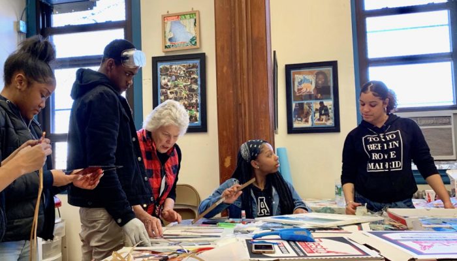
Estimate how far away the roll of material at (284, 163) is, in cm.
285.4
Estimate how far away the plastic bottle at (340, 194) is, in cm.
271.9
